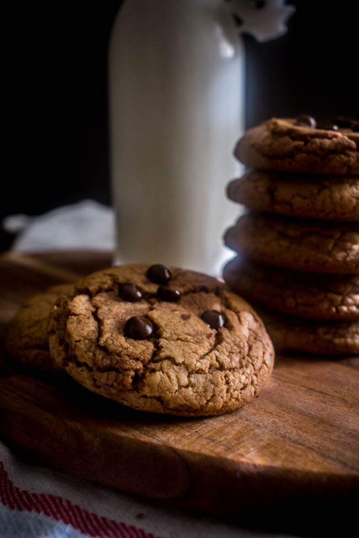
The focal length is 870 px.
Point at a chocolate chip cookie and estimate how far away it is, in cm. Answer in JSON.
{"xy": [162, 340], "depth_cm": 30.1}
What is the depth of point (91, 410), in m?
0.296
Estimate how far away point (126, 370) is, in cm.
28.9
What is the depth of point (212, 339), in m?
0.309
